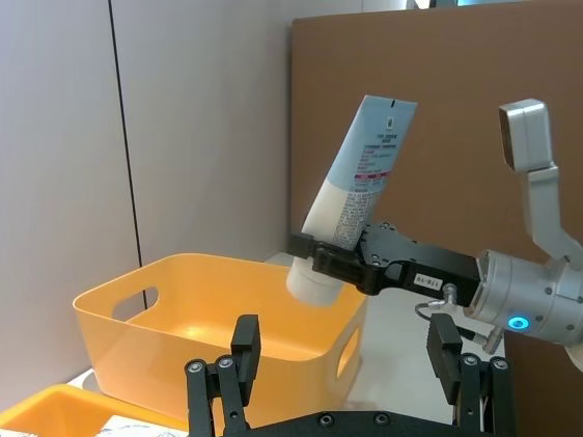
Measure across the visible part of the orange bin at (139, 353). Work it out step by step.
Physical span ≈ 31.7 cm
Edges: (79, 323), (359, 357)
Span in the image = √((359 − 79)² + (357 − 323)²) = 282 px
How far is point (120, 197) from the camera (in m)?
0.529
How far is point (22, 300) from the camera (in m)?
0.429
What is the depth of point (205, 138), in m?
0.669
